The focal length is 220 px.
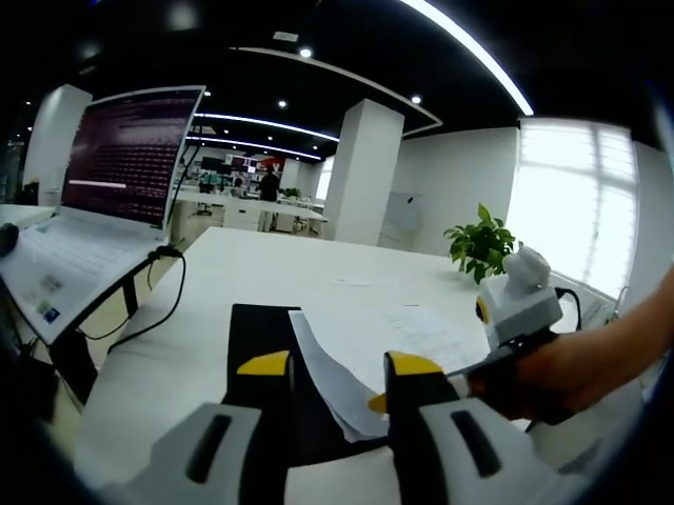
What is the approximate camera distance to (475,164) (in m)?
2.54

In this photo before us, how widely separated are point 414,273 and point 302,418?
82.4 cm

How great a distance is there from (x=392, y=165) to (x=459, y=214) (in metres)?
1.22

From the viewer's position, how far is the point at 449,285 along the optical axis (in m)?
0.84

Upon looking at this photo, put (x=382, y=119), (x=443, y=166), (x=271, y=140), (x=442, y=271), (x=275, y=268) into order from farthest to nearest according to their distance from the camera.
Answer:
(x=271, y=140)
(x=443, y=166)
(x=382, y=119)
(x=442, y=271)
(x=275, y=268)

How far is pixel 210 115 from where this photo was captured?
11.999 feet

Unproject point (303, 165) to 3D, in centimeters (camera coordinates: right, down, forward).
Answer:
(-101.0, -244.5, 588.3)

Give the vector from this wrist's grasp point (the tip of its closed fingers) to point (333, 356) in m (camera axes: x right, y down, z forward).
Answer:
(-0.013, 0.100, 0.196)

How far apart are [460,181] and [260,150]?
520.6 centimetres

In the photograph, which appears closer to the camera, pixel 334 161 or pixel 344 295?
pixel 344 295

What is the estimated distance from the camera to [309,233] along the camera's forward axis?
5048 mm

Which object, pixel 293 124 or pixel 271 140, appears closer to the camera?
pixel 293 124

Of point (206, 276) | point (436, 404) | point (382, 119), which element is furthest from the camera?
point (382, 119)

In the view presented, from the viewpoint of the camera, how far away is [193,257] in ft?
1.82

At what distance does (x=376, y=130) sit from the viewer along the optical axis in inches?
111.02

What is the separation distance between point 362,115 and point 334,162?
908 millimetres

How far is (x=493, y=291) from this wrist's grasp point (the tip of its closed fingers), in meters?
0.13

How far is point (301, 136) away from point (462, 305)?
5.95m

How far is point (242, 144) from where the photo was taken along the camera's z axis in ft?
17.73

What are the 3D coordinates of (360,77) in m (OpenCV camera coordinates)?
(0.275, -2.285, 2.224)

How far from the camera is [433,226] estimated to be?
3188mm

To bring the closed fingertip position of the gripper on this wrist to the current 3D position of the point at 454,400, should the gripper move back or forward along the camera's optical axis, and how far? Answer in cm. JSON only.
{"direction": "back", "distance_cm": 5.5}

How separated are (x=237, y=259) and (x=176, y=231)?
9.315 ft

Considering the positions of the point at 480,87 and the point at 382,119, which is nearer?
the point at 480,87

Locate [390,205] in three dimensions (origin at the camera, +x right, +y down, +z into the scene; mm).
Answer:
(913, -842, 3881)

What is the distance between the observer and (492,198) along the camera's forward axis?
7.534 feet

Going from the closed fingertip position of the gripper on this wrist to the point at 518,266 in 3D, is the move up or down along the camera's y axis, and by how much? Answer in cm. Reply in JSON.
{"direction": "up", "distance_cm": 4.7}
